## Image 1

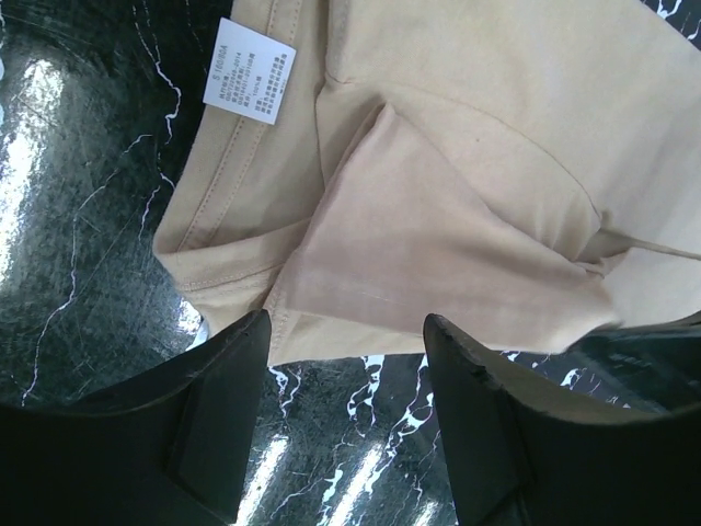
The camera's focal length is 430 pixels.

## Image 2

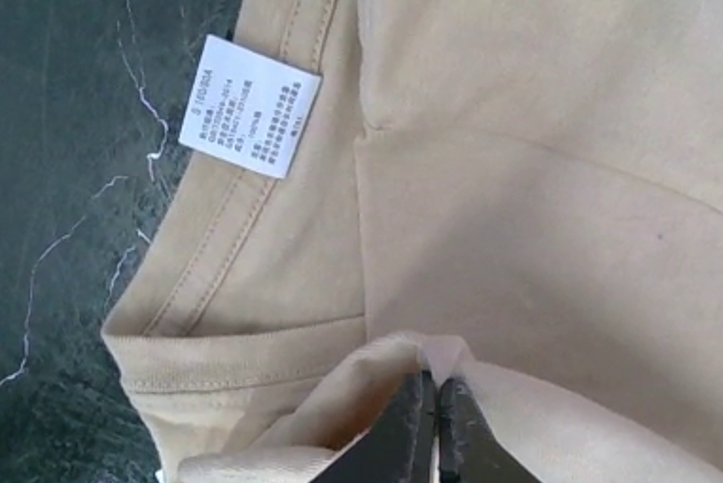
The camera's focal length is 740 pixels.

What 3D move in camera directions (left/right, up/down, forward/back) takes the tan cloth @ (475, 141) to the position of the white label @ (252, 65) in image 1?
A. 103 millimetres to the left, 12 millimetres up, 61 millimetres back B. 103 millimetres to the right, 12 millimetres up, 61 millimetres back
A.

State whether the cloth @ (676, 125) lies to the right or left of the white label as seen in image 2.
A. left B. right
B.

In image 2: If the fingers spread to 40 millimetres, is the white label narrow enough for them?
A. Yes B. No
A.

